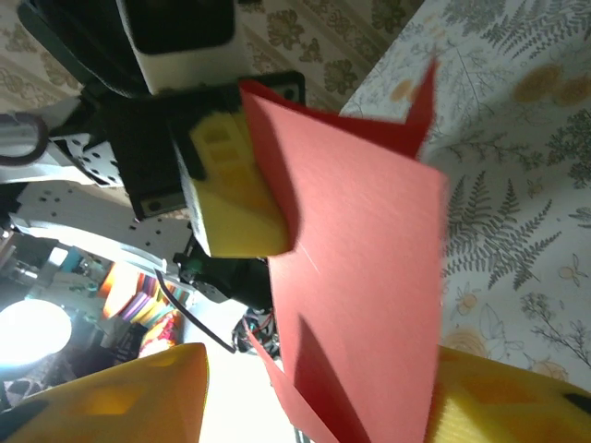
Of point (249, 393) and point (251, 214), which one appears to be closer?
point (251, 214)

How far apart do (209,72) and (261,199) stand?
7.8 centimetres

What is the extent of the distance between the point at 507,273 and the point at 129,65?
0.933 ft

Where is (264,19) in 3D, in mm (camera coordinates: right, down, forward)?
(-60, -358, 636)

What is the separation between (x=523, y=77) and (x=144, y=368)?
39.8 cm

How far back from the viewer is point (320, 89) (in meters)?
0.71

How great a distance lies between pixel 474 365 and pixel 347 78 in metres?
0.71

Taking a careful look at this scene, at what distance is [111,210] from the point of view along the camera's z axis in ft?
1.41

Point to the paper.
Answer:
[360, 268]

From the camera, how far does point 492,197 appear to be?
30.4 cm

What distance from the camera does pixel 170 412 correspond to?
0.218 ft

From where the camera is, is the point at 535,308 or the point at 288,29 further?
the point at 288,29

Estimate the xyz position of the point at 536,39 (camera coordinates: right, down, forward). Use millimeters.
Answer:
(234, -179, 350)

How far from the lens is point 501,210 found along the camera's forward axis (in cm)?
29.0

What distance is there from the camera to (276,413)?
1.305 feet

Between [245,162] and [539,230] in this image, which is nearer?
[245,162]

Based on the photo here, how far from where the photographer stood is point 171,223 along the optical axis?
44.4 cm

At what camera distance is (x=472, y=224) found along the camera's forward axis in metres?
0.31
